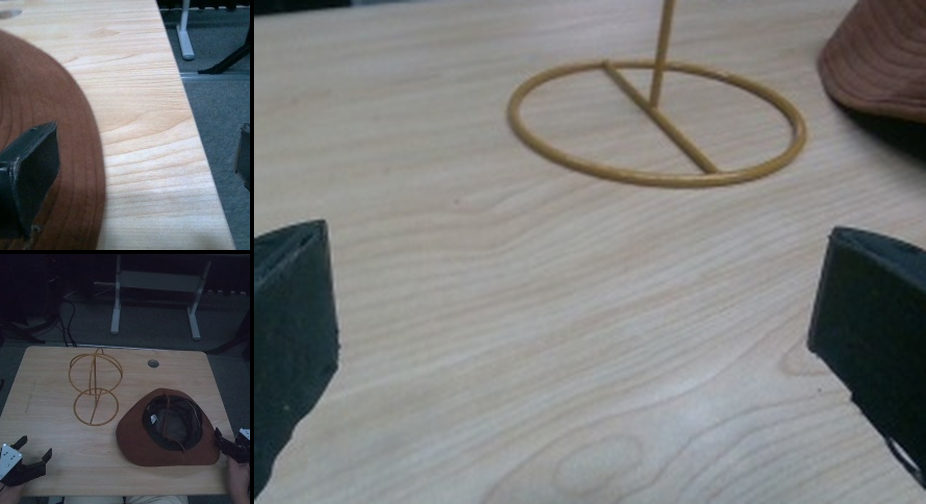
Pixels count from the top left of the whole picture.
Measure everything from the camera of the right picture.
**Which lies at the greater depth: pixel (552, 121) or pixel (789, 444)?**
pixel (552, 121)

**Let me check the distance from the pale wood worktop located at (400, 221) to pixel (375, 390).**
0.087 m

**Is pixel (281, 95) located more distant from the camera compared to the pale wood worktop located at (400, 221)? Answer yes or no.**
yes

